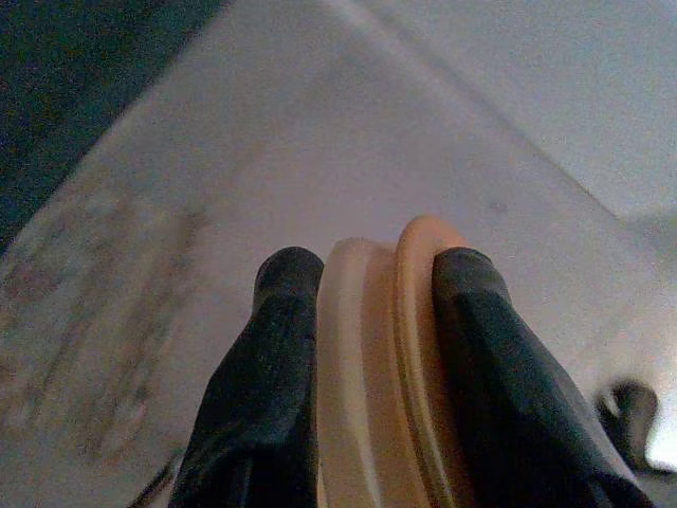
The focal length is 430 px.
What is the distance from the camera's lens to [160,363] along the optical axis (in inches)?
24.93

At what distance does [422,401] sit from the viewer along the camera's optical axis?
66 mm

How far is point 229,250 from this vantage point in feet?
2.11

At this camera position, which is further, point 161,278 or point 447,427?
point 161,278

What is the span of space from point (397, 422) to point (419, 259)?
0.114 ft

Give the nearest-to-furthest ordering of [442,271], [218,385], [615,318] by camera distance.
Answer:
[218,385] < [442,271] < [615,318]

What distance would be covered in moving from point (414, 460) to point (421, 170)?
599 mm

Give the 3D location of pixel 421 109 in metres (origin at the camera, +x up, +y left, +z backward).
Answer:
(0.213, -0.120, -0.634)

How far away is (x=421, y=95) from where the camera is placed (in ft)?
2.08

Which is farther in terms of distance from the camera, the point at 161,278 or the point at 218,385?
the point at 161,278

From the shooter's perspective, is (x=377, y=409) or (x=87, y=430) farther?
(x=87, y=430)

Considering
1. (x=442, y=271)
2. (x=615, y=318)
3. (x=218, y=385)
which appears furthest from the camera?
(x=615, y=318)

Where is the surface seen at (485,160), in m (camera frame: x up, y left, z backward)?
(0.136, -0.212, -0.626)

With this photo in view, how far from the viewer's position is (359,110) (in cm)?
64.2

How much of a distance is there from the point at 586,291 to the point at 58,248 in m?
0.77

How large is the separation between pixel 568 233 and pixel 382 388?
0.64 meters

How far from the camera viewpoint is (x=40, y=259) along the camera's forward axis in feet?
2.04

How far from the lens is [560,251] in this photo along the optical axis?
2.025 feet

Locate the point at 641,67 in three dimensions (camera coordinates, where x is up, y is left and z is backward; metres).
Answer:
(0.175, -0.283, -0.399)

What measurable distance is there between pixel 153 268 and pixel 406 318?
62.2 cm

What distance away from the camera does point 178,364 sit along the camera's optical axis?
0.64m

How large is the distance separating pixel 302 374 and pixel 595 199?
2.224 ft

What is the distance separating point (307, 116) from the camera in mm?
646
